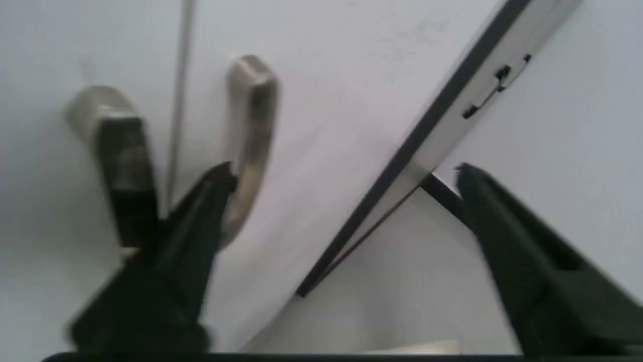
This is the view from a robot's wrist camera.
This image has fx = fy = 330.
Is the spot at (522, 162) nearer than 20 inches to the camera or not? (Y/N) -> N
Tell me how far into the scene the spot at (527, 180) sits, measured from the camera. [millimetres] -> 1067 millimetres from the camera.
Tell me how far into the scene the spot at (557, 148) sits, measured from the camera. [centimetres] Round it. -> Its depth is about 98 centimetres.
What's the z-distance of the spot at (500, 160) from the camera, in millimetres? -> 1084 millimetres or so.
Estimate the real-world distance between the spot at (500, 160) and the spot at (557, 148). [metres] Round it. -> approx 0.16 metres
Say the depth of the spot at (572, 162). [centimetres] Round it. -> 98 centimetres or so.
